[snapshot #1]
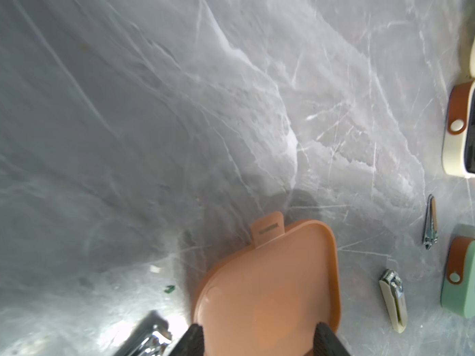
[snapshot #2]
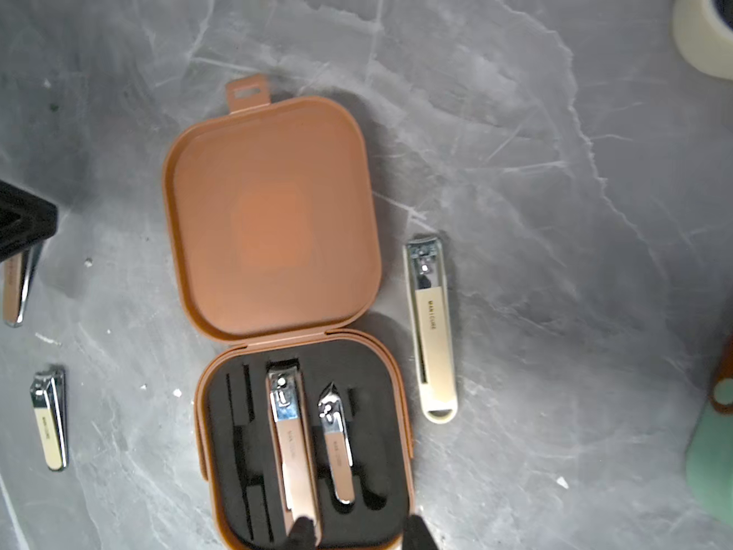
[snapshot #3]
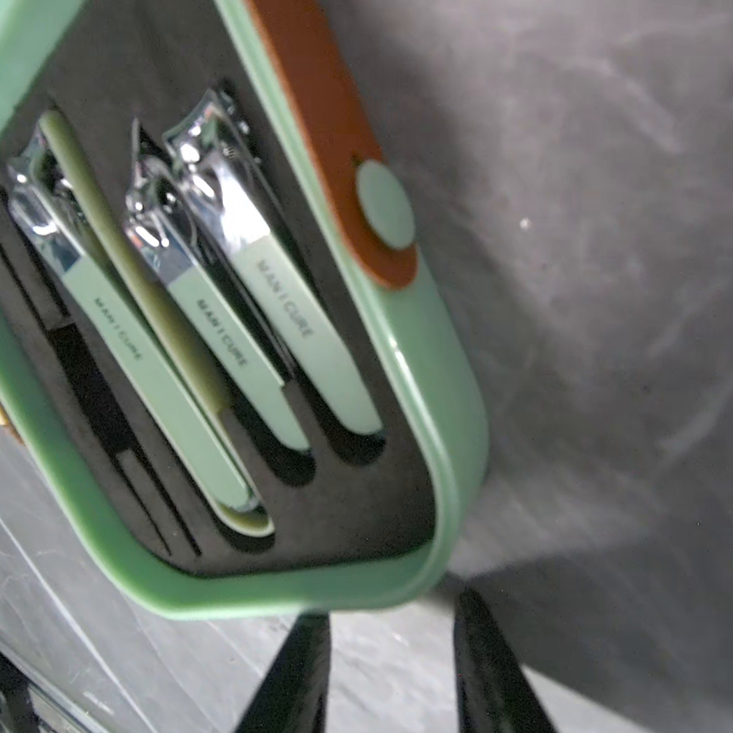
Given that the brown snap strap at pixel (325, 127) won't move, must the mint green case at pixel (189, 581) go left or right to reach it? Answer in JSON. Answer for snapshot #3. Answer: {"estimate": "right"}
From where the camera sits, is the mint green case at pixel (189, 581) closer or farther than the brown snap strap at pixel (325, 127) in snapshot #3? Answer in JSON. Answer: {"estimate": "farther"}
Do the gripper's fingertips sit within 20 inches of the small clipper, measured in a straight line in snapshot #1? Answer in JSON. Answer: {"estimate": true}
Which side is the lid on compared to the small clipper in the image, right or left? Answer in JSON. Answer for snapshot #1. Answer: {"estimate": "left"}
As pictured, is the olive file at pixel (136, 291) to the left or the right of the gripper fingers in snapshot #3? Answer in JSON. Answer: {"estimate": "left"}
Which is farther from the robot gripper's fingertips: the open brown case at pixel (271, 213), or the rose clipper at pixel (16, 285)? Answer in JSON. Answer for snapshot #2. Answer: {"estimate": "rose clipper"}
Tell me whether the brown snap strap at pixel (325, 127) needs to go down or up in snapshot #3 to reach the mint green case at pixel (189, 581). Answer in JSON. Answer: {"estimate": "down"}
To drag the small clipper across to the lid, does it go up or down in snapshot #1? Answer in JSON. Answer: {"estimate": "down"}
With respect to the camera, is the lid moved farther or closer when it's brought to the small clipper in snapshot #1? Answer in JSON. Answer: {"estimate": "farther"}
